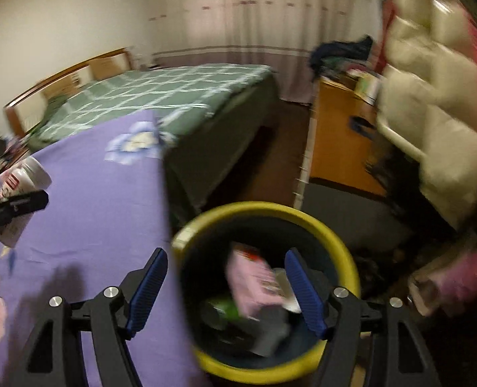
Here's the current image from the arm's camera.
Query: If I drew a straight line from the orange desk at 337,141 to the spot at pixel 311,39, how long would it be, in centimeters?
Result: 221.0
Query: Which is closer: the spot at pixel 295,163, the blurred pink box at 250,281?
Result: blurred pink box at 250,281
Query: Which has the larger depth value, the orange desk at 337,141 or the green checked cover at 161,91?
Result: green checked cover
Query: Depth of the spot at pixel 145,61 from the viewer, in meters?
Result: 2.581
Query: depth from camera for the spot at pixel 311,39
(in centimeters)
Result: 192.0
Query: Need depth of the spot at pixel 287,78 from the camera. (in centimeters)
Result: 235.5
